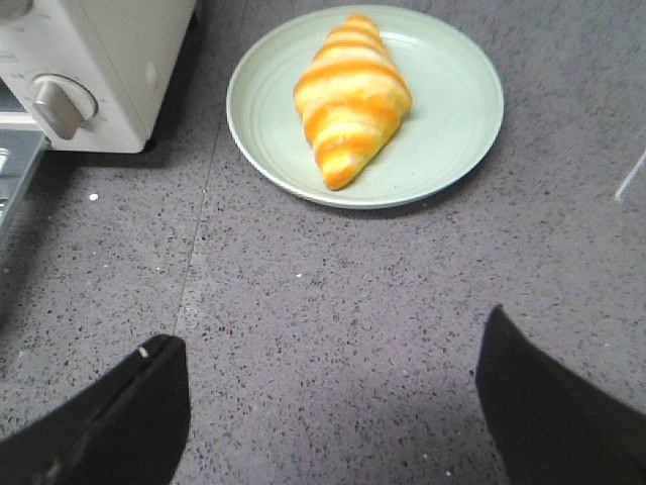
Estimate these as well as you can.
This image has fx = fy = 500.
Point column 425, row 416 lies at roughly 270 mm from the camera.
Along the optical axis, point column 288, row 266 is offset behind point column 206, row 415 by 45 mm.
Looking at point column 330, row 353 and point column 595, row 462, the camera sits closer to point column 595, row 462.
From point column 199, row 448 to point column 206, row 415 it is 16 mm.
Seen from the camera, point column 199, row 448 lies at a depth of 268 mm.
